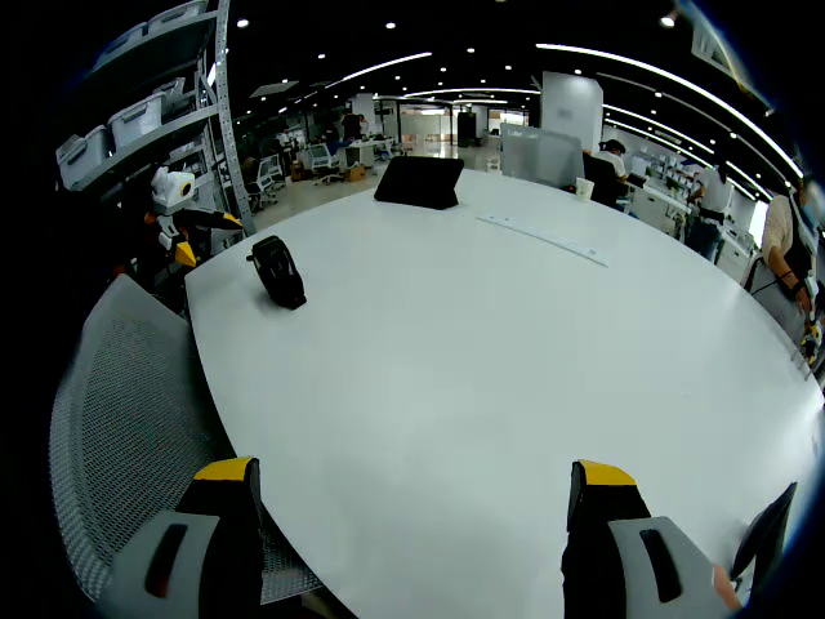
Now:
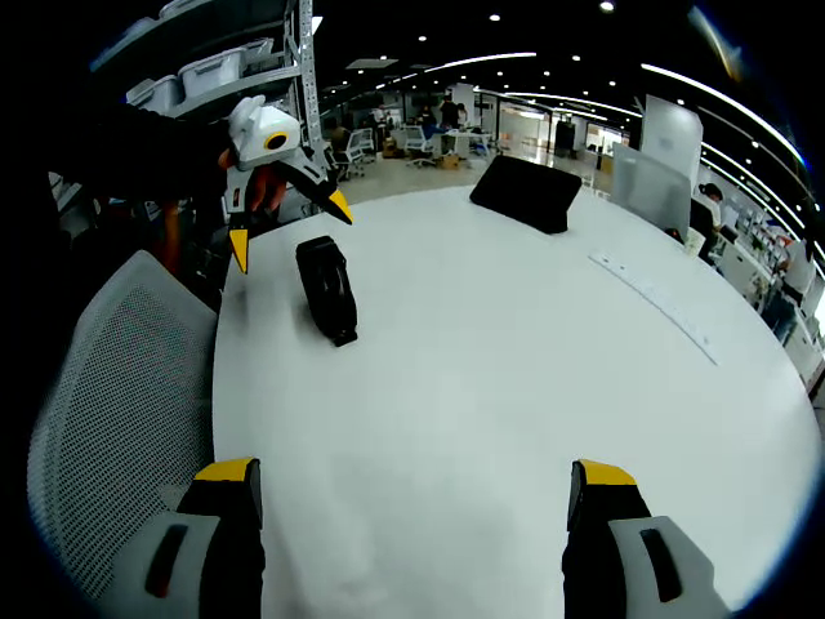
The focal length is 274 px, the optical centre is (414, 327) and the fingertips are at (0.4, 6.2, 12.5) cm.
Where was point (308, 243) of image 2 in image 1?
[259, 242]
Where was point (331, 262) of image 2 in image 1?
[280, 248]
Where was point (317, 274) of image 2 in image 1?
[270, 257]
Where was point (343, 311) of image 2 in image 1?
[293, 284]
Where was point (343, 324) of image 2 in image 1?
[295, 293]
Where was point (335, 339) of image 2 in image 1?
[290, 305]
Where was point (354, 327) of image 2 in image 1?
[303, 294]
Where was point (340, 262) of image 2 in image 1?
[286, 249]
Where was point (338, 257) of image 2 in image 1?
[283, 246]
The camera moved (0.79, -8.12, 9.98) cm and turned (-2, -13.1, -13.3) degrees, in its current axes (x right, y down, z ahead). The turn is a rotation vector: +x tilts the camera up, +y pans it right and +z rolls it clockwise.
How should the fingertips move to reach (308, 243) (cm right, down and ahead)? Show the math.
Match in image 1: (259, 242)
Lens distortion: too large to triangulate
Depth by eye ≈ 26.1 cm
Right of the camera ≈ -11.0 cm
Down from the camera ≈ -8.8 cm
From the fingertips = (right, down, depth) - fingertips = (-11.0, -8.8, 26.1) - (0.4, 6.2, 12.5) = (-11.4, -15.0, 13.6) cm
If I closed now, would that point be between the fingertips? no
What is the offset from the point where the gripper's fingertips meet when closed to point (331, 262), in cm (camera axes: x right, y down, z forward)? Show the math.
Match in image 1: (280, 248)
Lens distortion: too large to triangulate
Depth by eye ≈ 25.3 cm
Right of the camera ≈ -8.0 cm
Down from the camera ≈ -6.4 cm
From the fingertips = (right, down, depth) - fingertips = (-8.0, -6.4, 25.3) - (0.4, 6.2, 12.5) = (-8.4, -12.6, 12.8) cm
If I closed now, would that point be between the fingertips? no
